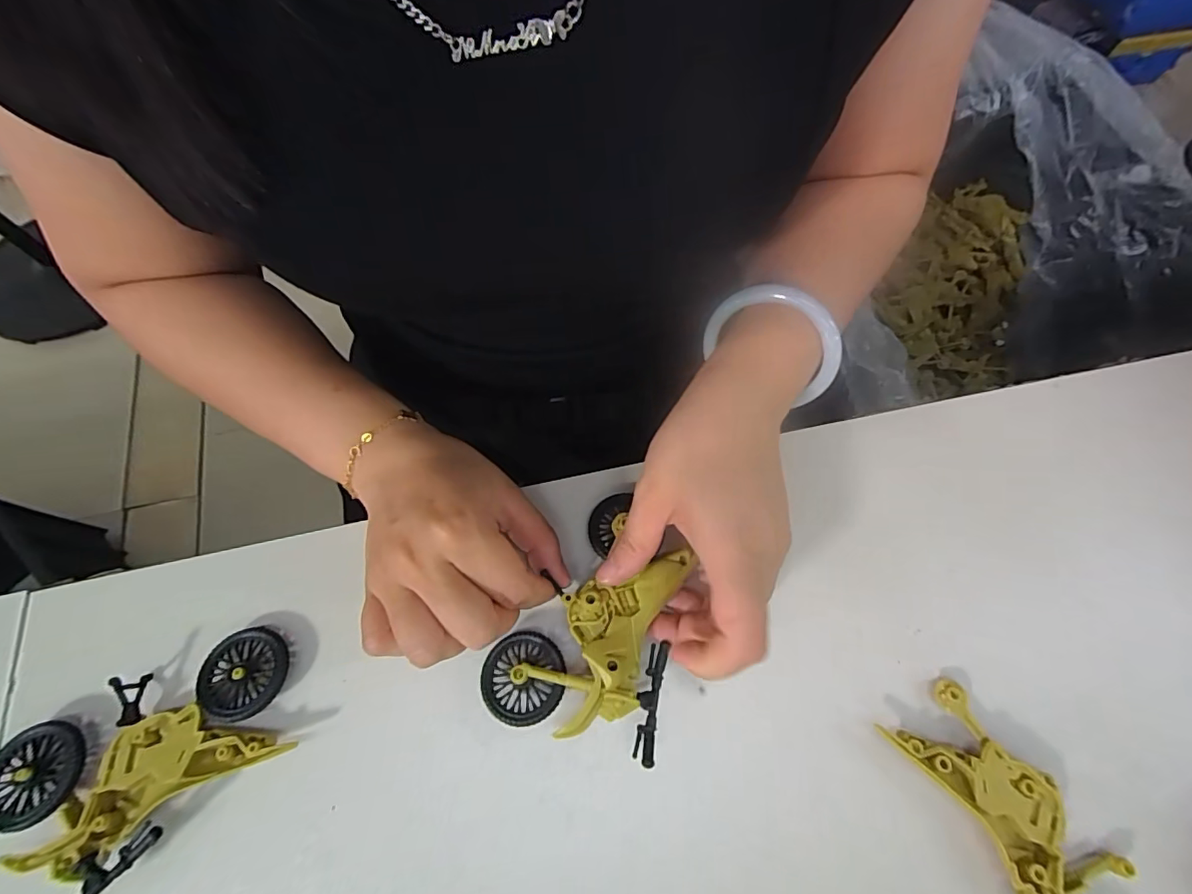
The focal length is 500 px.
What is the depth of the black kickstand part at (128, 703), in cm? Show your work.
Edges: (118, 677), (118, 728)
Real size ~ 2.2 cm
Size in pixels = 728 - 677 = 51 px
Distance = focal length * real size / size in pixels = 500 * 2.2 / 51 = 21.6 cm
